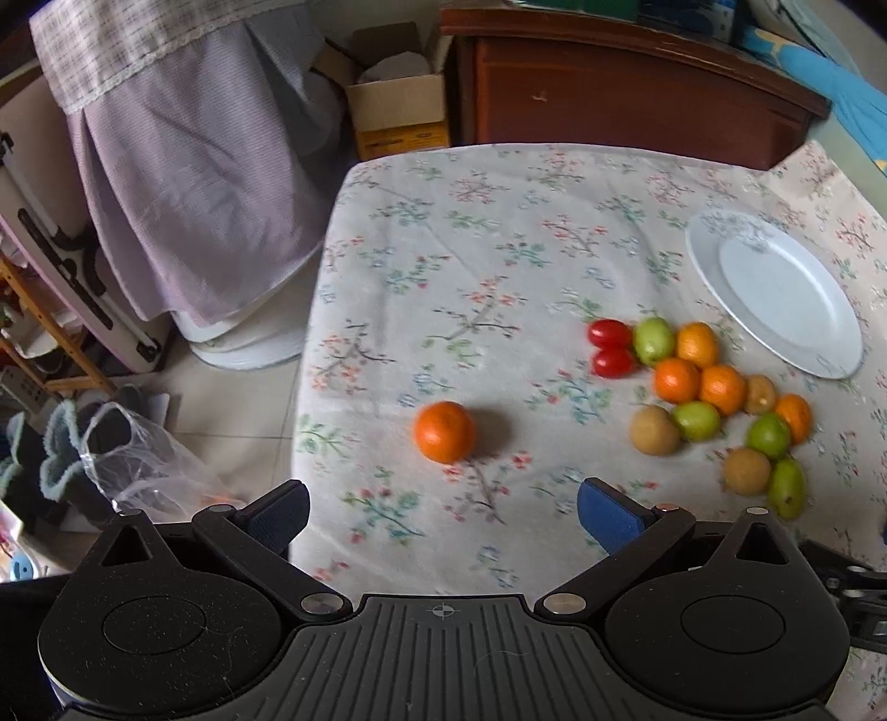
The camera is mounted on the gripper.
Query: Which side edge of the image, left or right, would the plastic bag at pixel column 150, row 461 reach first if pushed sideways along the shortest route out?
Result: Left.
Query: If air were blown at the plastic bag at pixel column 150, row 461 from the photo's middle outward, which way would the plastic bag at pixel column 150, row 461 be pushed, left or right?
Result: Left.
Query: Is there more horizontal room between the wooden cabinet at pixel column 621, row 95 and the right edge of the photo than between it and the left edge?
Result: No.
